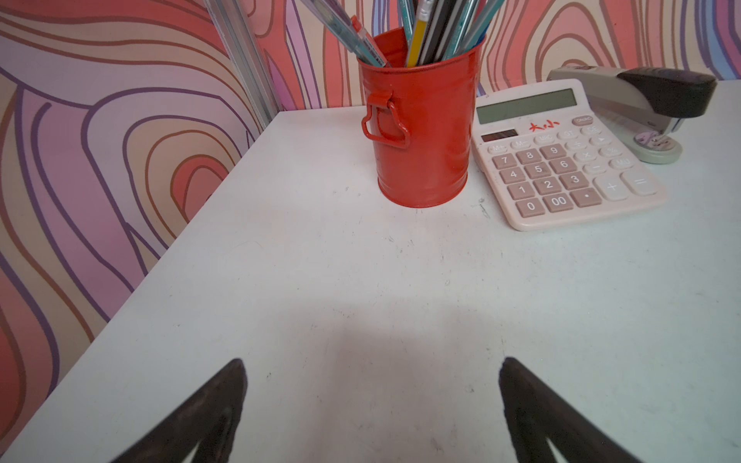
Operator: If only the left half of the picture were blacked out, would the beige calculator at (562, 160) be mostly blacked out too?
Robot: no
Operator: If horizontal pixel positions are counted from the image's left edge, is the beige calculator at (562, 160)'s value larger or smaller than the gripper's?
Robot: larger
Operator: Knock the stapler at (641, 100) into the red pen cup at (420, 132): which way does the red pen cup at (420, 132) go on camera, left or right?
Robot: left
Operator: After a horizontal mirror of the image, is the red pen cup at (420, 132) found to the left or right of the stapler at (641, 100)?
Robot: right
